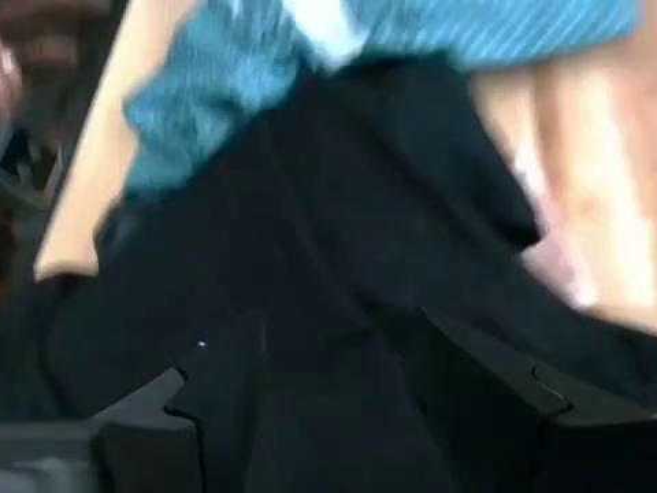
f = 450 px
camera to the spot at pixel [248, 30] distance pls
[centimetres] ~29.0 centimetres
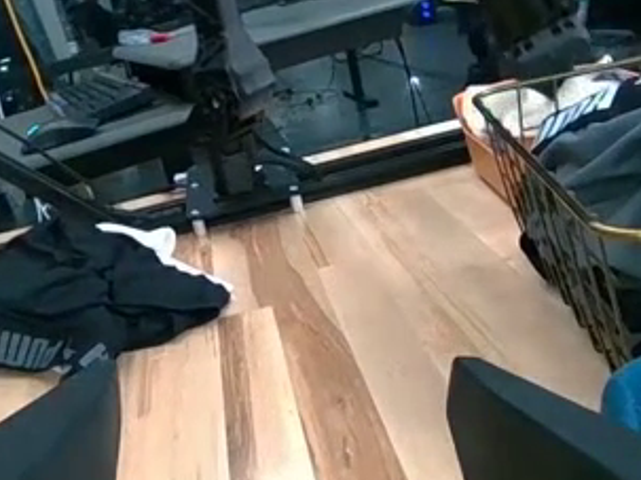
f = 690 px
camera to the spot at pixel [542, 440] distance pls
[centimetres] ~8.3 centimetres
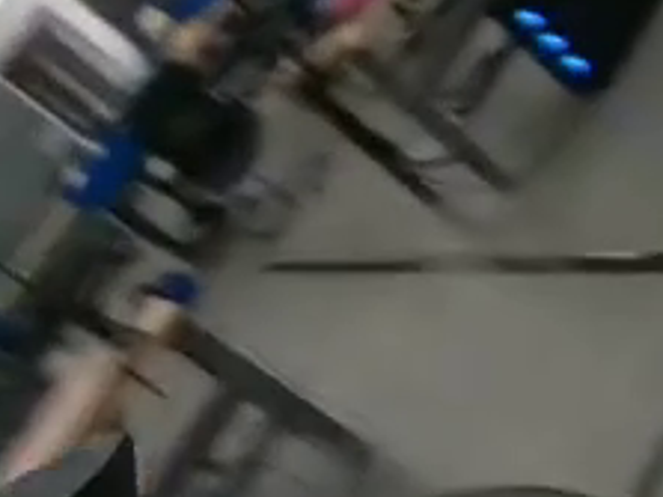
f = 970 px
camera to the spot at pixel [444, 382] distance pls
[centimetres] ~321.8 centimetres
